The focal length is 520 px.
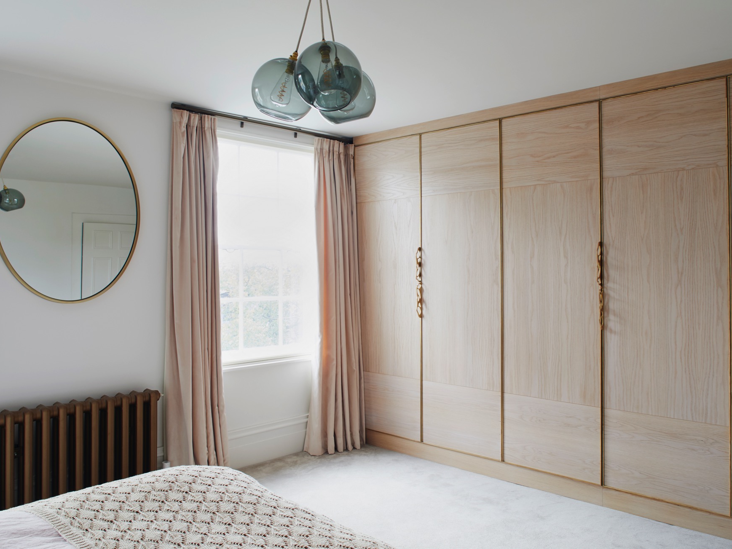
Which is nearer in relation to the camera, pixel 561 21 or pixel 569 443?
pixel 561 21

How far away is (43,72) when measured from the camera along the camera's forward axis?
3.00 meters

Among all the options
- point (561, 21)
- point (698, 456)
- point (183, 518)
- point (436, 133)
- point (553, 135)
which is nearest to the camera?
point (183, 518)

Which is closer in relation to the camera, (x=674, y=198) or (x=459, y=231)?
(x=674, y=198)

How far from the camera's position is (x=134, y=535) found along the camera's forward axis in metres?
1.57

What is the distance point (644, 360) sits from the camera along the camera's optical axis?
3019mm

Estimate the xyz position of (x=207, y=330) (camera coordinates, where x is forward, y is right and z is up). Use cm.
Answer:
(363, -109, -39)

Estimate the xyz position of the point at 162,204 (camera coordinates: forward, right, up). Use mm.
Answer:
(3520, -1364, 467)

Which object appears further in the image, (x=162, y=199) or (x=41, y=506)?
(x=162, y=199)

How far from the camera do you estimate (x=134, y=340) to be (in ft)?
11.2

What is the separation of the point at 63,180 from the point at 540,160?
298 centimetres

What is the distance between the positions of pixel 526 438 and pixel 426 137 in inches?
92.7

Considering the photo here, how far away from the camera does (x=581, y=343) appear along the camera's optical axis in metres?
3.26

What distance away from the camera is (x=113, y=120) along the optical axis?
10.9 feet

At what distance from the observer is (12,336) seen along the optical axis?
2973mm

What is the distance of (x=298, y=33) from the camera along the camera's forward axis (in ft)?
8.17

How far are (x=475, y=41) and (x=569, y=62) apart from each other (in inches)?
24.4

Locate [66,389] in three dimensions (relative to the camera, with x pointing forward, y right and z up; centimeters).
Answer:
(313, -177, -69)

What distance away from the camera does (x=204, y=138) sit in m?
3.66

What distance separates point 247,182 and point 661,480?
11.3 ft

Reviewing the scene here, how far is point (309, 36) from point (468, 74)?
100 cm

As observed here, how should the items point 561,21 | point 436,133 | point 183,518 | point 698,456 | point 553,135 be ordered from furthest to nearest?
point 436,133, point 553,135, point 698,456, point 561,21, point 183,518

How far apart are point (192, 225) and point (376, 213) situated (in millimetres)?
1536
